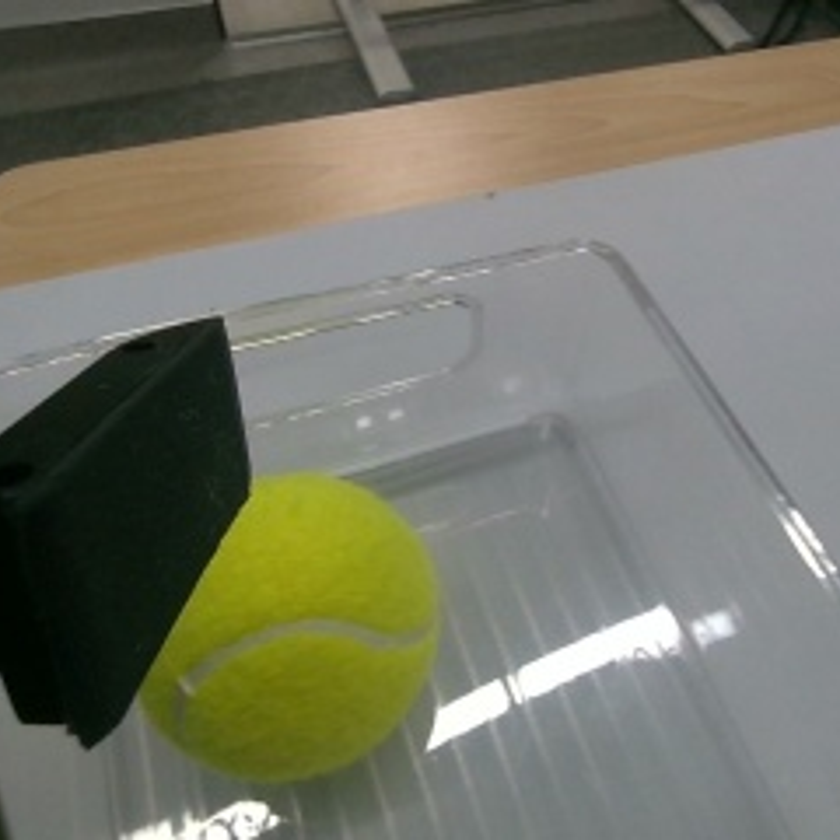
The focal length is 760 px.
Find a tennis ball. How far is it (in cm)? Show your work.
Position in the image: (292, 670)
Endpoints: (232, 774), (384, 502)
Size in the image = √((384 − 232)² + (774 − 502)²) = 312 px
Real size ≈ 6.1 cm
Distance = focal length × real size ÷ size in the image = 760 × 6.1 ÷ 312 = 14.9 cm
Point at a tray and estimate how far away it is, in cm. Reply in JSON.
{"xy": [673, 694], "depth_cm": 20.6}
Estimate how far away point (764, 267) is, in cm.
31.2
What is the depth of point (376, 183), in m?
0.353
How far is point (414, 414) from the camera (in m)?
0.250
